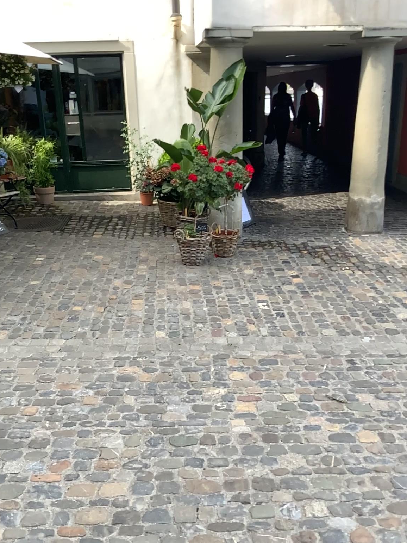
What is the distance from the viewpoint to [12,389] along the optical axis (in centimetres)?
313

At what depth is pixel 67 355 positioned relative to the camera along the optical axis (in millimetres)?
3577

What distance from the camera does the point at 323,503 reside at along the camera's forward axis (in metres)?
2.24

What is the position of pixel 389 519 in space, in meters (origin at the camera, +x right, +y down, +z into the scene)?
(0.73, 0.97, 2.16)

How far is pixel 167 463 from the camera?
249 centimetres

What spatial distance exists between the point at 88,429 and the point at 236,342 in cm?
137

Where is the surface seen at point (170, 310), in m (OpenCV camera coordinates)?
(-0.26, 0.31, 4.40)

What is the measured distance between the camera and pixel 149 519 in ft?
7.06

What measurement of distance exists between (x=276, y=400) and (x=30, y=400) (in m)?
1.33

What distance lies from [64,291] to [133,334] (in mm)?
1133

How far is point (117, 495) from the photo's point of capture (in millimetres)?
2283

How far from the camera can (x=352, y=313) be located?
4.36 meters

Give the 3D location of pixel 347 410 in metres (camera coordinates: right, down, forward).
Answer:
(0.76, 0.74, 2.95)

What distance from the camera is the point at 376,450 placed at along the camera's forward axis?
261 centimetres

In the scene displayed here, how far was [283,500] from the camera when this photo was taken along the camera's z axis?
7.41 ft

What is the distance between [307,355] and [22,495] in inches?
78.7
